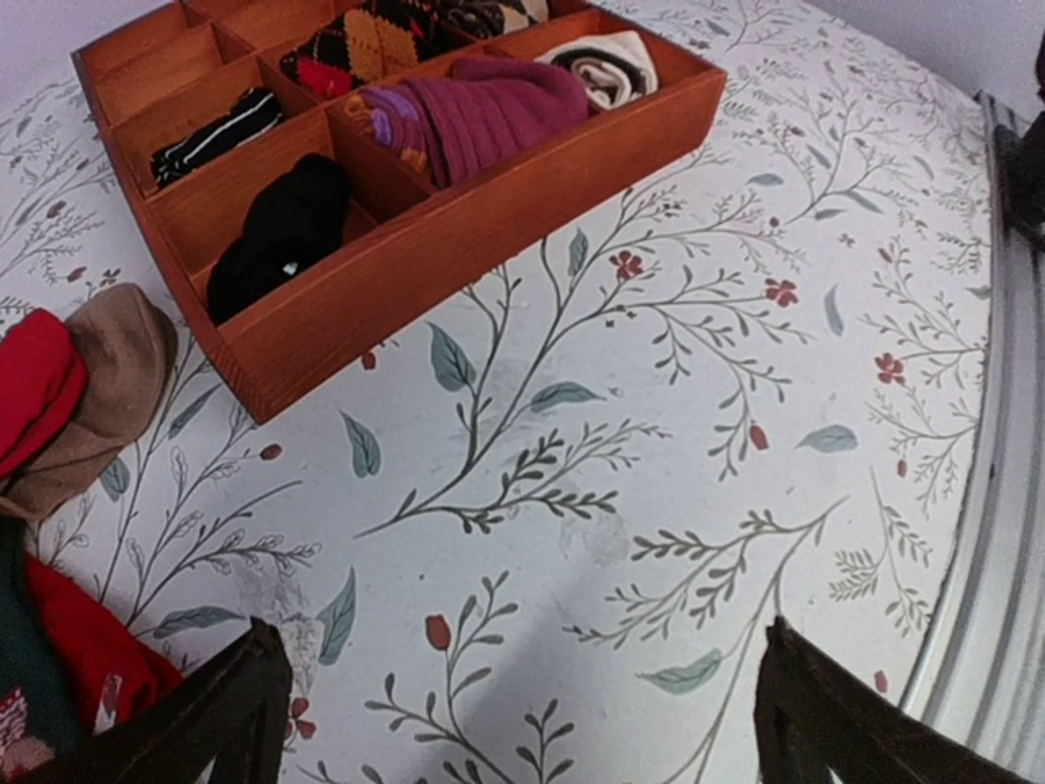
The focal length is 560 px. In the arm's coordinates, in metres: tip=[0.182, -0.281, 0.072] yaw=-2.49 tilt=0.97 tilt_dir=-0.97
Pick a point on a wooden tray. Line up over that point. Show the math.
Wooden tray: pixel (165, 74)
Going straight down, the gripper lands at: (504, 670)
Error right in the picture ≈ -0.218 m
Error up in the picture ≈ 0.297 m
Picture right, in the arm's axes = (cos(yaw), sin(yaw)) = (cos(-2.49), sin(-2.49)) = (-0.795, -0.606)
Picture up, in the arm's axes = (-sin(yaw), cos(yaw)) = (0.606, -0.795)
Move = error right × picture right + error up × picture up = -0.218 × (-0.795, -0.606) + 0.297 × (0.606, -0.795) = (0.353, -0.104) m
Goal = tip + move = (0.182, -0.281) + (0.353, -0.104) = (0.535, -0.385) m
Distance to move = √(0.353² + (-0.104)²) = 0.368 m
Lined up to begin with (within 0.02 m)? 0.368 ≥ 0.02, so no
